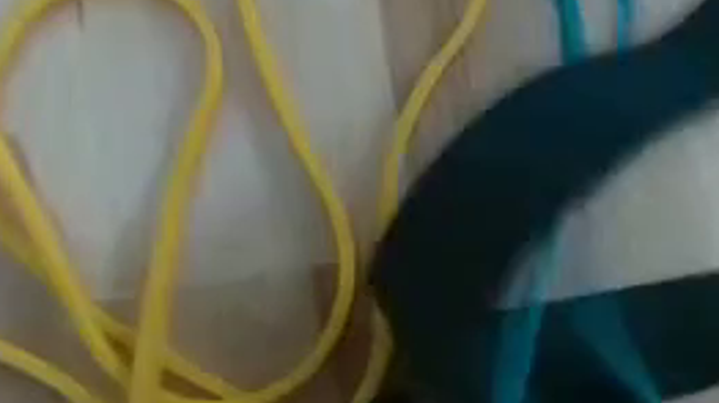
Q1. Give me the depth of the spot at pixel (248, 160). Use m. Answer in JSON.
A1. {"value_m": 0.108}

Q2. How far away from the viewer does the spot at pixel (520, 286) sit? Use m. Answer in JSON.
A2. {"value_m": 0.106}

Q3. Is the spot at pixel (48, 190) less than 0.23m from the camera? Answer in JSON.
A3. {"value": true}

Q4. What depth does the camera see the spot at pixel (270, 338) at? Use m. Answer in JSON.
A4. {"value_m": 0.106}

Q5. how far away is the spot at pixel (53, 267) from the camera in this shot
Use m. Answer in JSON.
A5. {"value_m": 0.105}

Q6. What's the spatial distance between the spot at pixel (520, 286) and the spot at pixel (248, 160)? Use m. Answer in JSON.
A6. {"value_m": 0.036}

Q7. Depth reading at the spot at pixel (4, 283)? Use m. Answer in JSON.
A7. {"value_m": 0.105}

